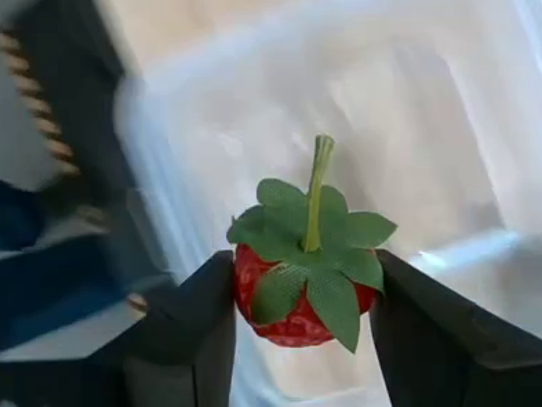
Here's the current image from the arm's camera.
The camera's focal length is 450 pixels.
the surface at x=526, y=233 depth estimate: 22.5 cm
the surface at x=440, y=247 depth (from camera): 23.3 cm
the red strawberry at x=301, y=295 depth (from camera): 8.7 cm
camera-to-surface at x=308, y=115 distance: 23.6 cm
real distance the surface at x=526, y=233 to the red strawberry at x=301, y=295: 18.5 cm
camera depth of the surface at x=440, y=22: 22.0 cm
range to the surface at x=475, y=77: 22.1 cm
